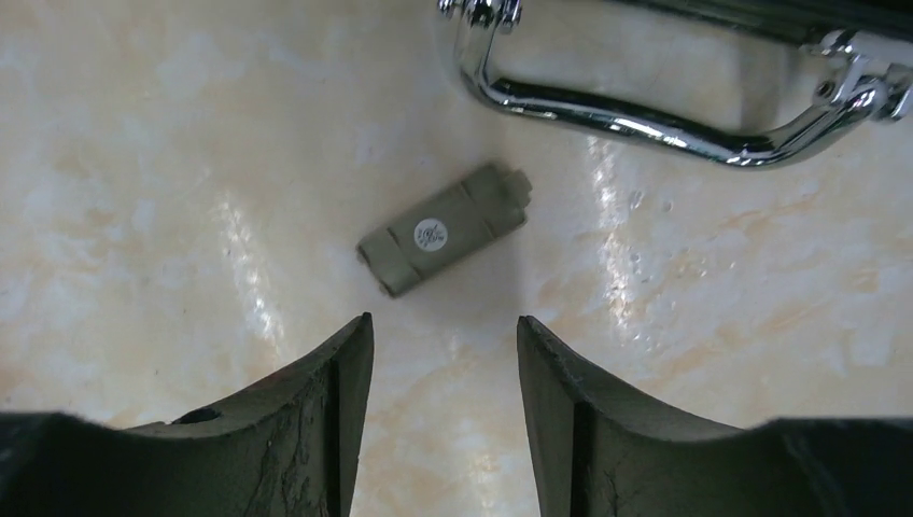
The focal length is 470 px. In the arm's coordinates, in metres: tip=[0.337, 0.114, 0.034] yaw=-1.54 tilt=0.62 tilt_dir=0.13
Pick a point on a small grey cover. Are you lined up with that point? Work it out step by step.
Small grey cover: pixel (444, 228)
Where the gripper would land, going straight down: (448, 305)
Offset right in the picture: about -0.001 m
Offset up in the picture: about 0.028 m
Picture right, in the arm's axes = (cos(yaw), sin(yaw)) = (cos(-1.54), sin(-1.54)) = (0.031, -1.000)
Picture up, in the arm's axes = (-sin(yaw), cos(yaw)) = (1.000, 0.031)
Move = offset right * picture right + offset up * picture up = -0.001 * (0.031, -1.000) + 0.028 * (1.000, 0.031) = (0.028, 0.002) m
Target = tip + move = (0.337, 0.114) + (0.028, 0.002) = (0.365, 0.116) m
Length of the move = sqrt(0.028^2 + 0.002^2) = 0.028 m
Lined up (within 0.02 m)? 0.028 >= 0.02, so no
